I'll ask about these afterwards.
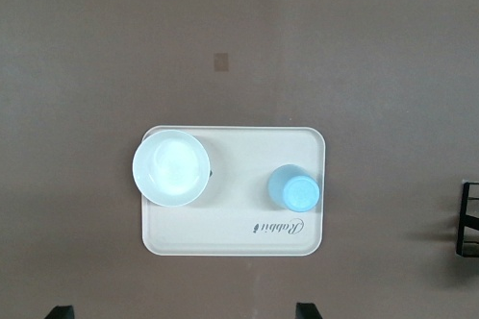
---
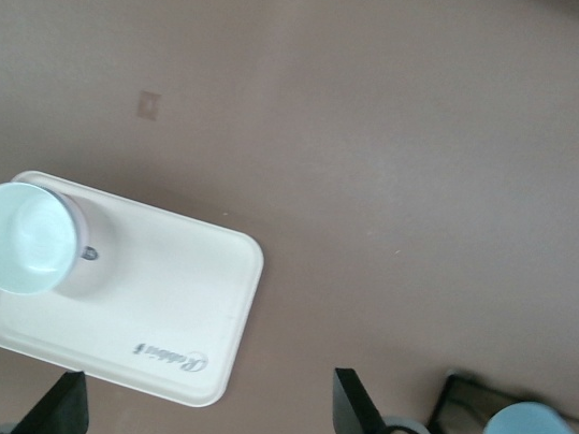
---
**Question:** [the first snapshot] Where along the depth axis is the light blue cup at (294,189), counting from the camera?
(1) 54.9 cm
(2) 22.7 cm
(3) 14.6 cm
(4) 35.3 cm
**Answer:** 1

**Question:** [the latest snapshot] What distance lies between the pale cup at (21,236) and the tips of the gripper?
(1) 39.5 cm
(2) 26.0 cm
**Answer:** 1

